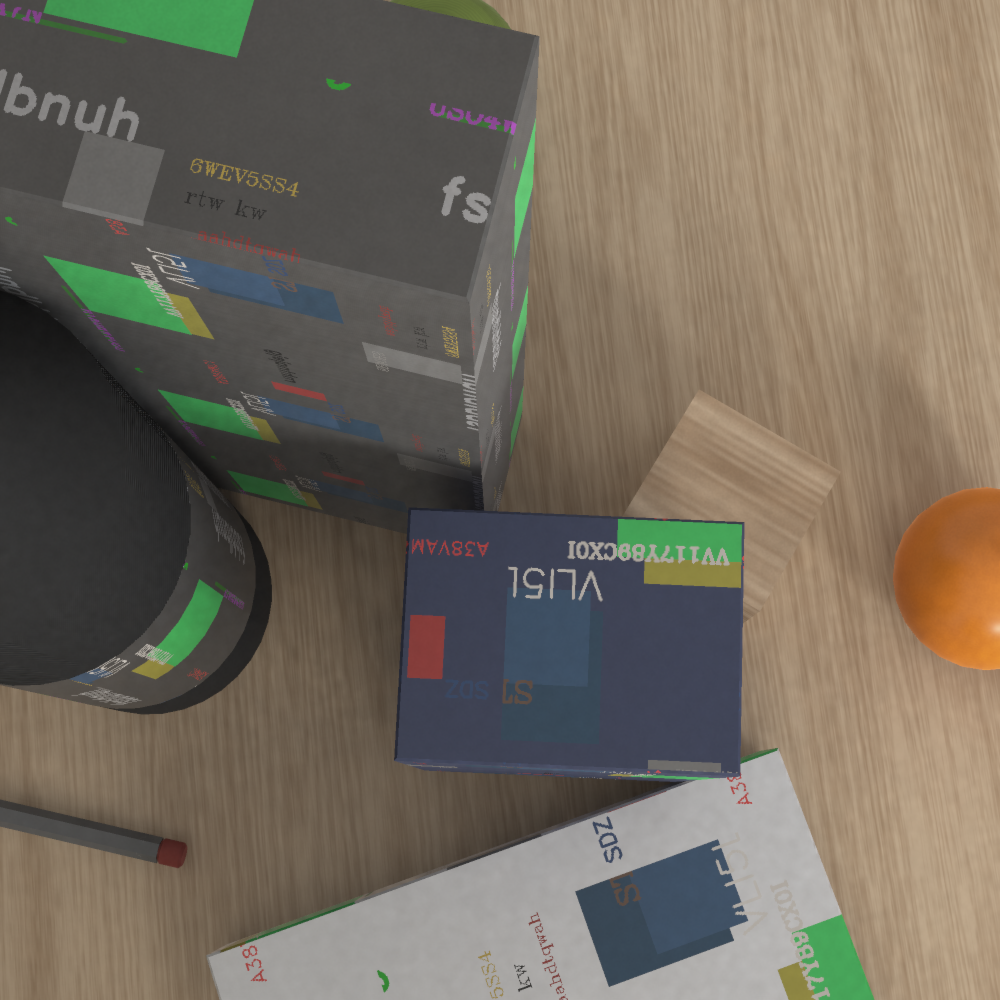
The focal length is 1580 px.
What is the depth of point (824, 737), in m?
0.576
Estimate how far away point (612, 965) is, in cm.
52.2
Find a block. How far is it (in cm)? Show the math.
Pixel: (737, 487)
Edge pixels: (653, 466), (795, 549)
Span in the image = √((795 - 653)² + (549 - 466)²) = 164 px
Physical span ≈ 5.5 cm
Depth = focal length × physical span / span in the image = 1580 × 5.5 / 164 = 53.0 cm
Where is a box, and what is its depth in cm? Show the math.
Pixel: (571, 645)
Edge pixels: (401, 638), (741, 653)
Span in the image = √((741 - 401)² + (653 - 638)²) = 340 px
Physical span ≈ 9.0 cm
Depth = focal length × physical span / span in the image = 1580 × 9.0 / 340 = 41.8 cm
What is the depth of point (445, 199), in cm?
29.2
